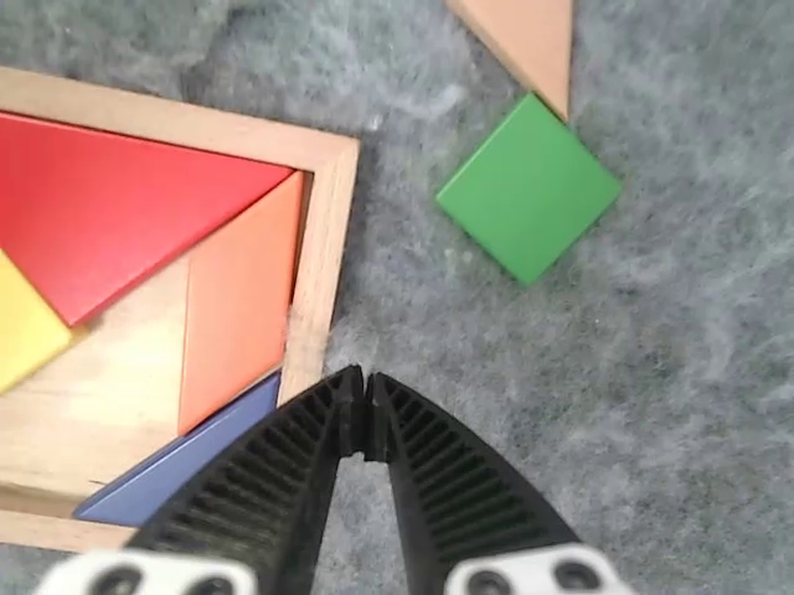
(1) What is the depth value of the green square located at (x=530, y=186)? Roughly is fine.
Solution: 15 centimetres
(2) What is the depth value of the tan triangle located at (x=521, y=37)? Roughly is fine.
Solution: 14 centimetres
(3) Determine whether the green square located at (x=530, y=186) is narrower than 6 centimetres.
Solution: yes
